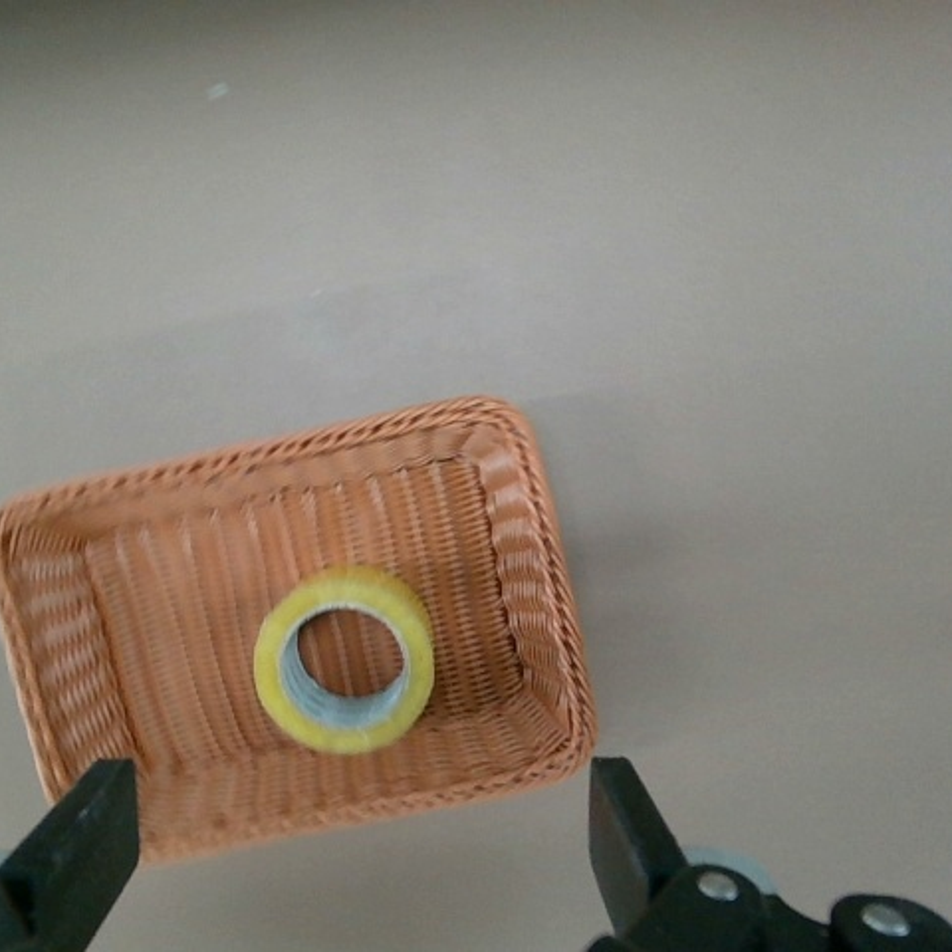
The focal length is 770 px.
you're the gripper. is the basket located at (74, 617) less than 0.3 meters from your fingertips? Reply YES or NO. NO
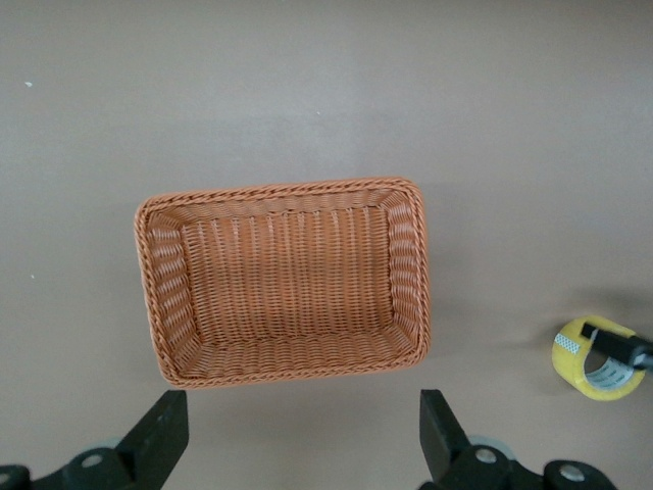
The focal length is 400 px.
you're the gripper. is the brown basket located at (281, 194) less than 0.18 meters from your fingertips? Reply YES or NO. NO
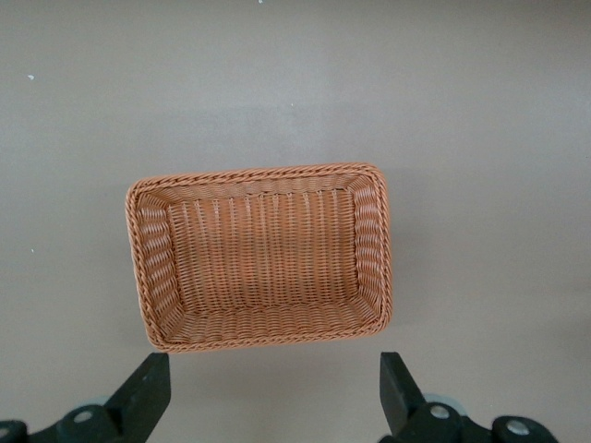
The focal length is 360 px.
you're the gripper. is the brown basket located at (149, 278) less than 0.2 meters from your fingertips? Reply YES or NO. NO
